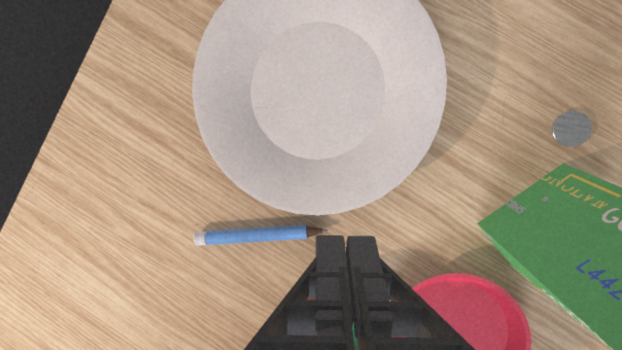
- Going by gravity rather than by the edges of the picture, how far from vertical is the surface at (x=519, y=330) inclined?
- 28 deg
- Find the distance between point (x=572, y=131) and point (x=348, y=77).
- 13cm
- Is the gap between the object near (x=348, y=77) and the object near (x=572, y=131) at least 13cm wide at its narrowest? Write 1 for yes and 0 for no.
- 0
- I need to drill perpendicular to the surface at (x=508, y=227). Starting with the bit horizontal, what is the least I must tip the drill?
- 18 deg
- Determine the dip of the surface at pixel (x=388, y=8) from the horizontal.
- 21 deg
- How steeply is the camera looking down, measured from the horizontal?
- 81 deg
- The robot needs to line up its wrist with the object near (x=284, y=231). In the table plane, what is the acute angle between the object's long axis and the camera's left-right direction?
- 6 deg
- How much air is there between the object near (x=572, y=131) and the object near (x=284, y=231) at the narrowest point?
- 14cm
